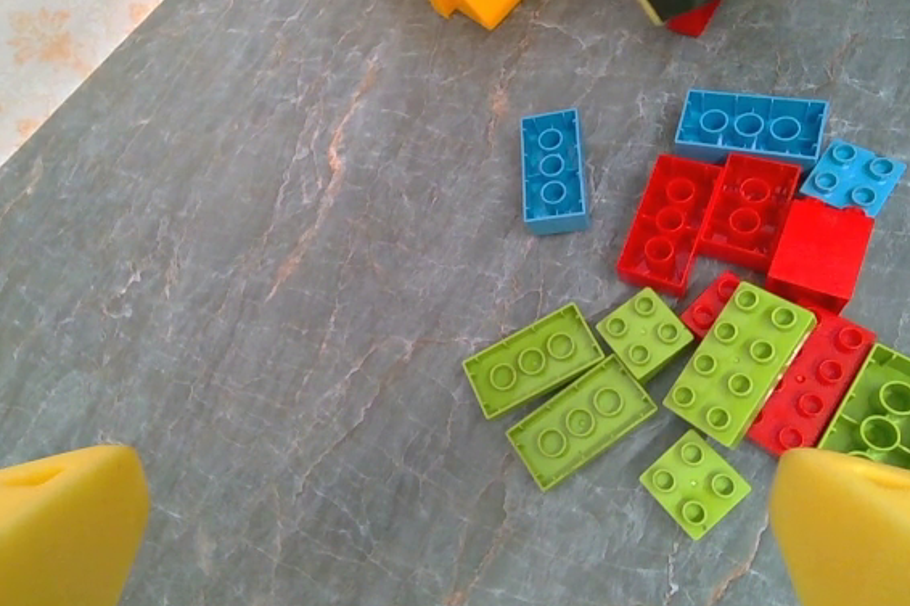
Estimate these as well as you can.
To get to the small lime brick @ [690, 481], must the blue lego @ [851, 176] move right or left in the picture? left
Should the blue lego @ [851, 176] go down or up in the frame in order to reach the small lime brick @ [690, 481]? down
